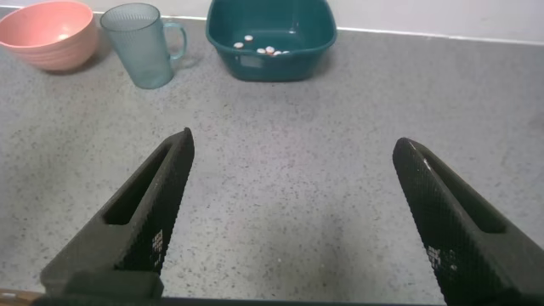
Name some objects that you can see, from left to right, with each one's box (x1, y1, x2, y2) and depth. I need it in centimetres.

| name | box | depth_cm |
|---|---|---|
| pink bowl | [0, 1, 99, 71] | 51.1 |
| blue transparent mug | [100, 3, 187, 89] | 37.9 |
| teal plastic container | [207, 0, 337, 82] | 53.4 |

